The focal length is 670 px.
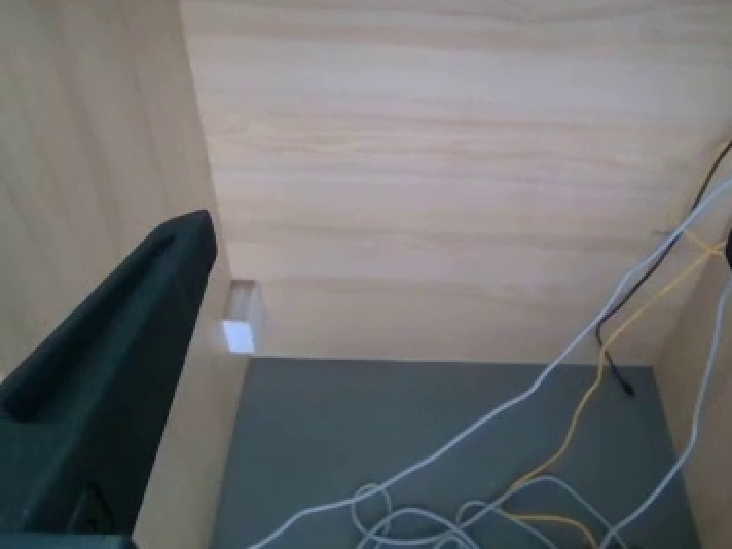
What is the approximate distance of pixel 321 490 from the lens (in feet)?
3.36

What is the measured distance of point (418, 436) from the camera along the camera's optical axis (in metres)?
1.07

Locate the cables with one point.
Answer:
[568, 438]

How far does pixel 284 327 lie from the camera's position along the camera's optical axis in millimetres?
1103

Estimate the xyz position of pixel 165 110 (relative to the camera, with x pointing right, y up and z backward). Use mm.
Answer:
(-199, 164, -695)

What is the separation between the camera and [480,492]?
1.02 meters

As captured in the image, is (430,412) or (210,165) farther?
(430,412)

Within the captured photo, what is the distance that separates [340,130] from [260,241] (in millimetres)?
225

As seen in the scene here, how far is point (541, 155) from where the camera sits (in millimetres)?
830

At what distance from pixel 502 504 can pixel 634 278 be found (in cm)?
39.6

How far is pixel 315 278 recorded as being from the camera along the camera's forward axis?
39.86 inches

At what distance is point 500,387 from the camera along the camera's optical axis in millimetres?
1117

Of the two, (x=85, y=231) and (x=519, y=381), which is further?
(x=519, y=381)

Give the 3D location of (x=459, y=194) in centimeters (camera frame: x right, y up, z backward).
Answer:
(12.6, 10.4, -88.4)

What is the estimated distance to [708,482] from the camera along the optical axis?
951 millimetres

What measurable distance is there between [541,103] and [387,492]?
609 millimetres

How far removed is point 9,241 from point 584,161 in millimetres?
648

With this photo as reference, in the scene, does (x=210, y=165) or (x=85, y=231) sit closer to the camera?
(x=85, y=231)
